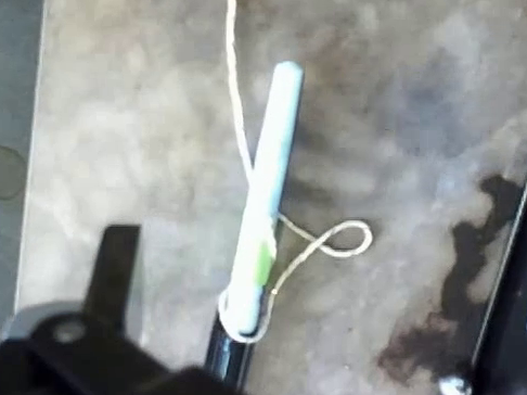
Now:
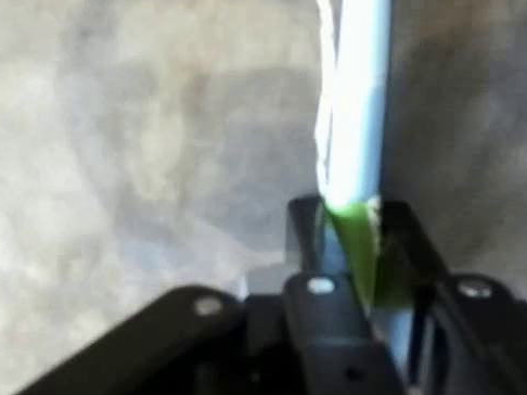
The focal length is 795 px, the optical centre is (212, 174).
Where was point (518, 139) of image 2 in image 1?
[406, 166]
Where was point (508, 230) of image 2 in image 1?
[397, 223]
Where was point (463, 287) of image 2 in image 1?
on the gripper
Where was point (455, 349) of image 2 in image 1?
on the gripper
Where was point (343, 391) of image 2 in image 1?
on the gripper
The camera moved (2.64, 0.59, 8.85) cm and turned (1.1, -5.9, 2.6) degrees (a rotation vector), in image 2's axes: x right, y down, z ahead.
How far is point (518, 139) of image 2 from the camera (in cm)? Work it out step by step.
Match in image 1: (406, 166)
Lens distortion: small
Without the rotation = (406, 166) rotated by (-1.1, 5.9, -2.6) degrees = (495, 170)
Parallax in y = 170 - 139 = 31 px
Pixels from centre = 170 - 174 = -4 px
Depth = (focal length × move down - pixels from centre × move ahead) / parallax = (795 × 0.59 - (-4) × 8.85) / 31 = (469.05 - (-35.4)) / 31 = 504.45 / 31 = 16.3 cm
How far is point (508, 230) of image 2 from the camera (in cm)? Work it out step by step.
Match in image 1: (397, 223)
Lens distortion: small
Without the rotation = (397, 223) rotated by (-1.1, 5.9, -2.6) degrees = (488, 229)
Parallax in x = 488 - 508 = -20 px
Pixels from centre = 488 - 212 = 276 px
Depth = (focal length × move right - pixels from centre × move ahead) / parallax = (795 × 2.64 - 276 × 8.85) / (-20) = (2098.8 - 2442.6) / (-20) = -343.8 / (-20) = 17.2 cm
